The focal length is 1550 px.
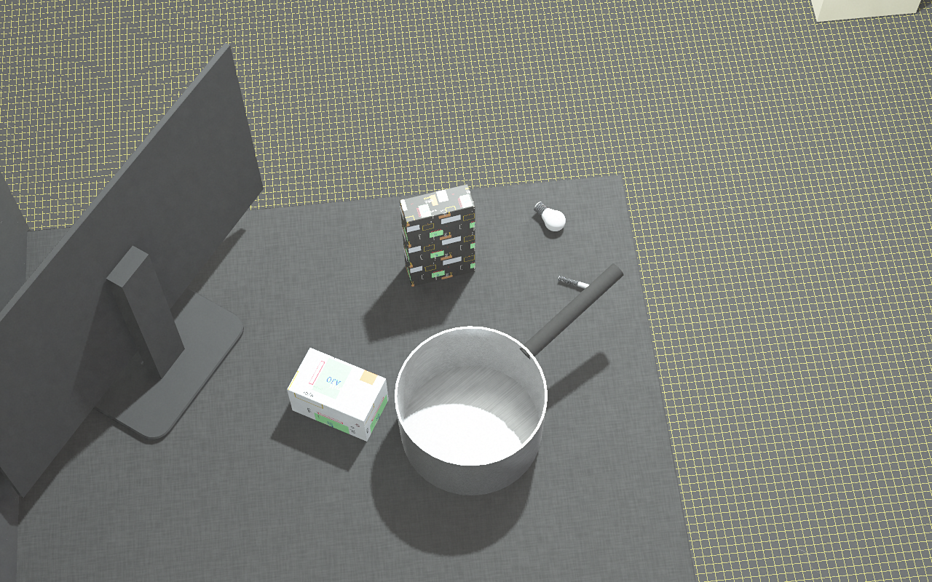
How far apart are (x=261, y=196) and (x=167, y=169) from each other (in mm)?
1317

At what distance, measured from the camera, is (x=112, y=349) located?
203.7cm

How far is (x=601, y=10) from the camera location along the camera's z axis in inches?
136.83

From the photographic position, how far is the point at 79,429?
213.3 centimetres

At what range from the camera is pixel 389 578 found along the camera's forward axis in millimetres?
2029

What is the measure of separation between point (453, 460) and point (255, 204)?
128.3 centimetres

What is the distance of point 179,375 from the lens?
7.083ft

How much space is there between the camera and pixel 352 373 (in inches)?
82.33

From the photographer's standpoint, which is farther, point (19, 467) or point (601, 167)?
point (601, 167)

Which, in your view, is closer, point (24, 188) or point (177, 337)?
point (177, 337)

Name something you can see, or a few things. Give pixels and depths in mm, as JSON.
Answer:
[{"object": "monitor", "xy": [129, 285], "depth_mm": 1935}]

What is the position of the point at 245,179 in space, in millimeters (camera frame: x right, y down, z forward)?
(-307, -156, 2159)

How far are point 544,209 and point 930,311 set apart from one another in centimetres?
118.7

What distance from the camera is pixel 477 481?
6.673ft

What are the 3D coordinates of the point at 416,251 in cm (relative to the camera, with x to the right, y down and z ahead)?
(-6.8, -5.5, 214.8)

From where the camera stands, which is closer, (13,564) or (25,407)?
(25,407)

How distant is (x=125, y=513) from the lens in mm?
2074

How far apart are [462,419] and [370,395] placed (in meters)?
0.140
